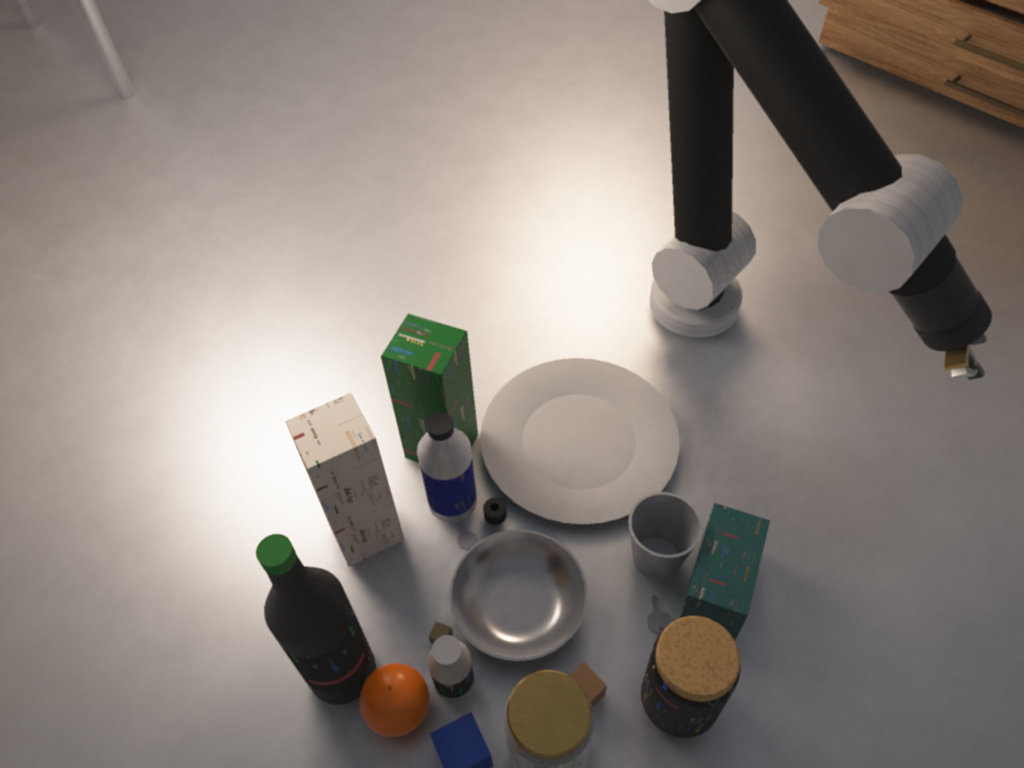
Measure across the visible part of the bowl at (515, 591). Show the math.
Actual size ≈ 15.3 cm
Edges: (471, 547), (565, 641)
Apparent size = √((565 - 471)² + (641 - 547)²) = 133 px
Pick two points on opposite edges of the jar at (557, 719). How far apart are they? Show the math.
Actual size ≈ 8.1 cm
Edges: (504, 719), (593, 719)
Apparent size = 593 - 504 = 89 px
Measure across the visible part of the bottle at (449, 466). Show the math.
Actual size ≈ 5.9 cm
Edges: (421, 472), (472, 462)
Apparent size = √((472 - 421)² + (472 - 462)²) = 52 px
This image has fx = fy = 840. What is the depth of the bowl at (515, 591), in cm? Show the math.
Distance = focal length · actual size / apparent size = 840 · 15.3 / 133 = 96.6 cm
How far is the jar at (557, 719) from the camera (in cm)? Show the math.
Distance = focal length · actual size / apparent size = 840 · 8.1 / 89 = 76.4 cm
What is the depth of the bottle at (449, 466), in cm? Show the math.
Distance = focal length · actual size / apparent size = 840 · 5.9 / 52 = 95.3 cm
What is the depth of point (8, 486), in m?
1.093
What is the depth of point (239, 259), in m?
1.336
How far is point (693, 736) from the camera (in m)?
0.876
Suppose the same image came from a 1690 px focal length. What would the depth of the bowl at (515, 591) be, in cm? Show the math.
Distance = focal length · actual size / apparent size = 1690 · 15.3 / 133 = 194.4 cm
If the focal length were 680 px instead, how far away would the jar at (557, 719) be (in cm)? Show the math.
Distance = focal length · actual size / apparent size = 680 · 8.1 / 89 = 61.9 cm
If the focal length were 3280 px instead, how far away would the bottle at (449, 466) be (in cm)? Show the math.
Distance = focal length · actual size / apparent size = 3280 · 5.9 / 52 = 372.2 cm
